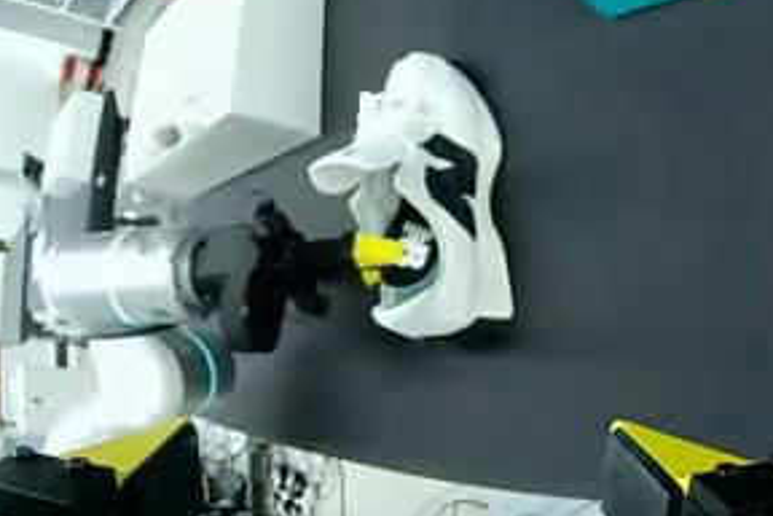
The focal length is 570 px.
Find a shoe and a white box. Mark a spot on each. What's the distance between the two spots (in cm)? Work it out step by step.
Shoe: pixel (417, 167), depth ≈ 47.0 cm
White box: pixel (261, 14), depth ≈ 69.2 cm
Gap in the image plane ≈ 30.5 cm
Depth gap = 69.2 - 47.0 = 22.2 cm
Total distance = √(gap in the image plane² + depth gap²) = √(30.5² + 22.2²) = 37.7 cm
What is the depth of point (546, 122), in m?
0.502
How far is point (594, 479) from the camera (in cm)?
42.0
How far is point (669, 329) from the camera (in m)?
0.399
